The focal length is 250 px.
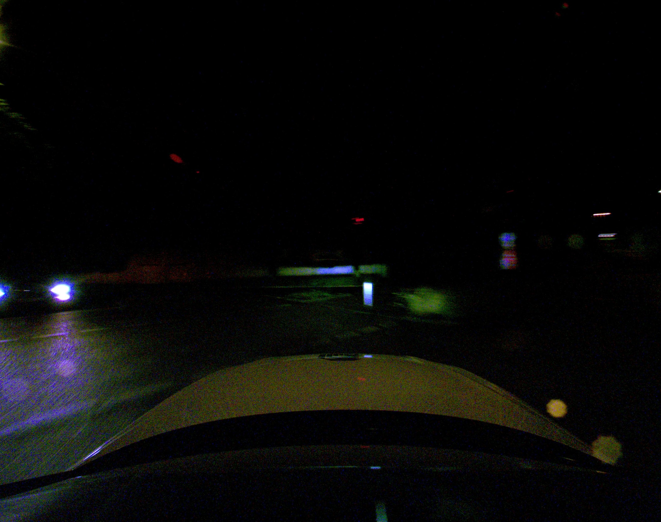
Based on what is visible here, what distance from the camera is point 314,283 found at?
1574 cm

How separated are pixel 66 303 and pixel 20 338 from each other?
3552mm

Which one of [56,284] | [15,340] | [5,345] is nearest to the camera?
[5,345]

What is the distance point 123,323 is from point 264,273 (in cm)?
2032

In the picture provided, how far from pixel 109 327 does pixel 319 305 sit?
5.74m

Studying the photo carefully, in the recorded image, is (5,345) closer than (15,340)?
Yes

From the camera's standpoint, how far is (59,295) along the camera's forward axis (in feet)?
26.4

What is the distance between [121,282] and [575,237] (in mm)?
54634

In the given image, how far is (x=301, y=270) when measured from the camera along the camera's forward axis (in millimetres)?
27110

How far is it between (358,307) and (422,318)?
260 centimetres

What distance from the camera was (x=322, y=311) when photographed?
7.73 m

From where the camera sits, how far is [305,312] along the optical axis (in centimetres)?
764

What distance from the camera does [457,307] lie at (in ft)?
20.2

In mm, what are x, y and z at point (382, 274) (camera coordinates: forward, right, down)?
(31086, 6014, 1901)

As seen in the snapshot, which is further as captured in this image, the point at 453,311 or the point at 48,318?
the point at 48,318

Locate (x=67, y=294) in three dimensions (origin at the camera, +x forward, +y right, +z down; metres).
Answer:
(8.23, -8.91, 1.14)

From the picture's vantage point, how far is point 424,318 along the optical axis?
6.09 metres

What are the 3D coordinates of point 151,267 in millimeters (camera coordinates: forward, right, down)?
(26727, -19850, 820)

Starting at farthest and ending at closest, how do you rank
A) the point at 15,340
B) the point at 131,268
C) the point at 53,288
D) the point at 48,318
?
the point at 131,268, the point at 53,288, the point at 48,318, the point at 15,340

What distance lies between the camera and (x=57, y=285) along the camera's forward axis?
27.0 feet

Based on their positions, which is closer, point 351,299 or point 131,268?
point 351,299

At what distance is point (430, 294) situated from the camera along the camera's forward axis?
23.5 ft

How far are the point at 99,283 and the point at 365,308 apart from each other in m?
31.4
